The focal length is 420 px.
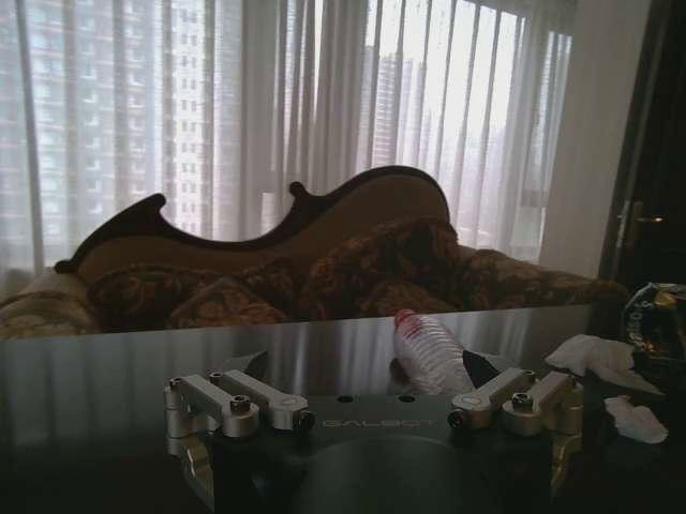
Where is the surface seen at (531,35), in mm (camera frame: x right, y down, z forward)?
(1253, -1520, 2794)

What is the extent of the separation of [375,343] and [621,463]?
0.899 ft

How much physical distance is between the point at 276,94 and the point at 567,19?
214.6 cm

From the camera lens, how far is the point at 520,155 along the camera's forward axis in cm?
296.7

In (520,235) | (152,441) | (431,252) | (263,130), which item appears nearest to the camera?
(152,441)

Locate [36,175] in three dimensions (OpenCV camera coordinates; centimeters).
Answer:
(-138.3, -39.8, 189.2)

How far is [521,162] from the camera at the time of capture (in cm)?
298.4

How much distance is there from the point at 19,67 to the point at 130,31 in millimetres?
482

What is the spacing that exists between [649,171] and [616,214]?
23.6 cm

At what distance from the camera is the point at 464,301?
1.721 metres

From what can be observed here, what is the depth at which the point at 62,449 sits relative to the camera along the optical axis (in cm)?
28.9

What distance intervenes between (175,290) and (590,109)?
2.239 metres

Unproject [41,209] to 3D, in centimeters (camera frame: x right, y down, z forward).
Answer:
(-138.6, -24.7, 192.3)

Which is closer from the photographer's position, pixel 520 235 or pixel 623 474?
pixel 623 474

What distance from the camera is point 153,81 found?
2003mm

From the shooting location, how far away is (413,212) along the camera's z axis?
1.877 metres

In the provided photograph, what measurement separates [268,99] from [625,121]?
179.6cm

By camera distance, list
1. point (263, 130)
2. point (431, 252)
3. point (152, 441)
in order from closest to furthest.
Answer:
point (152, 441)
point (431, 252)
point (263, 130)

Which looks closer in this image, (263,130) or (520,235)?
(263,130)

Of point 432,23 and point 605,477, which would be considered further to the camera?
point 432,23

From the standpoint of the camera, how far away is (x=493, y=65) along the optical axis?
272.3cm

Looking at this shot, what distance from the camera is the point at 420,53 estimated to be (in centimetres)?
252.8

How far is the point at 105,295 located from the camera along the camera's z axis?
133.5 cm
